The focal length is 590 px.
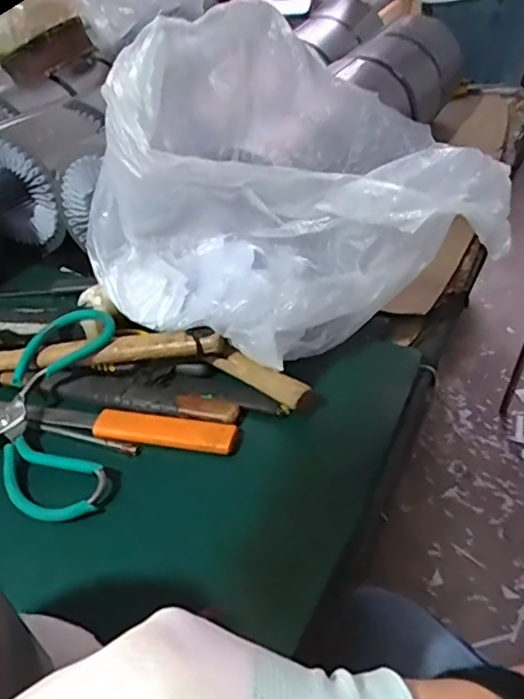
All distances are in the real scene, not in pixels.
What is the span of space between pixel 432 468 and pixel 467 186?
1.055m

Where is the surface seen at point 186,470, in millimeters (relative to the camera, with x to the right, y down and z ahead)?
(-59, 94, 459)

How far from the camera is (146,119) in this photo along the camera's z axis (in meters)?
0.459

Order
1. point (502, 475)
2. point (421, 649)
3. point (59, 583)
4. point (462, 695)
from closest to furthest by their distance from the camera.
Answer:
1. point (462, 695)
2. point (59, 583)
3. point (421, 649)
4. point (502, 475)

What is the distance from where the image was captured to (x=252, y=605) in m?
0.368

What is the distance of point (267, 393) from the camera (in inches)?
18.97

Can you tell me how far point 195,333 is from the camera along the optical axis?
501 mm

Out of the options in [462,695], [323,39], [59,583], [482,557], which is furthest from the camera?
[482,557]

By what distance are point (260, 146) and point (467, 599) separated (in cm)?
99.4

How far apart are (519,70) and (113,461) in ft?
4.263

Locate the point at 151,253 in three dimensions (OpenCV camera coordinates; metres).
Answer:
(-0.107, -0.093, 0.569)

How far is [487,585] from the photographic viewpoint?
116.7 cm

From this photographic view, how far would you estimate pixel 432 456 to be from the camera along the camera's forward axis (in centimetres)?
141.2

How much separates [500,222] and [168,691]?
397 millimetres

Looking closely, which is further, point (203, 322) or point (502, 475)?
point (502, 475)

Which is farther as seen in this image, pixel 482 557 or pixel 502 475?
pixel 502 475

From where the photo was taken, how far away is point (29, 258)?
74.5 cm

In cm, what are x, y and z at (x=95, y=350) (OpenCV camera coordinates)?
(-14.6, 0.1, 51.3)

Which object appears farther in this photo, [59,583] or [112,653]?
[59,583]

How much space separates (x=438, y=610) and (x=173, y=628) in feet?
3.489

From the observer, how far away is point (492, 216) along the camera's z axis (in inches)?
17.61

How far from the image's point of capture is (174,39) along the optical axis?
46.5 centimetres

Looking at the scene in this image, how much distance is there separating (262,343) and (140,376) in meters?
0.125
